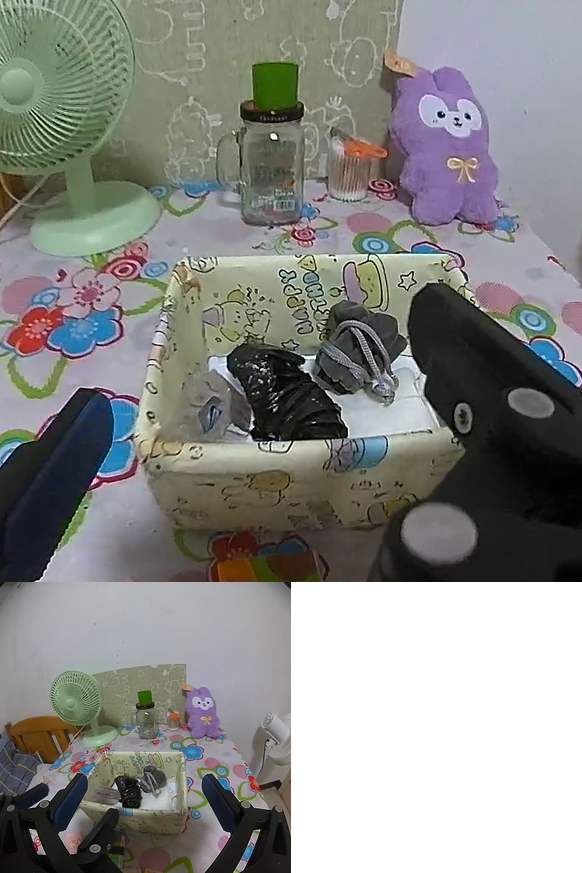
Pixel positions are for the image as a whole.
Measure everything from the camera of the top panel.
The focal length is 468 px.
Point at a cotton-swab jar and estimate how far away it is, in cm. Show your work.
Position in the image: (351, 171)
Edges: (329, 161), (374, 178)
Size in the image = √((374 − 329)² + (178 − 161)²) = 48 px
Physical size ≈ 6.5 cm
Depth = focal length × physical size ÷ size in the image = 468 × 6.5 ÷ 48 = 63.4 cm
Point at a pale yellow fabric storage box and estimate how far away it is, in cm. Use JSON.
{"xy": [295, 478], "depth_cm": 20.0}
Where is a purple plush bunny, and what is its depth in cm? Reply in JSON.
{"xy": [446, 148], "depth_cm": 55.3}
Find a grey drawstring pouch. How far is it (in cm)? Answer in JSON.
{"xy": [359, 350], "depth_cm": 30.0}
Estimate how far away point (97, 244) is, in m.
0.50
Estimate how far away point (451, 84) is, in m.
0.59
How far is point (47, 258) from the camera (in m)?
0.49
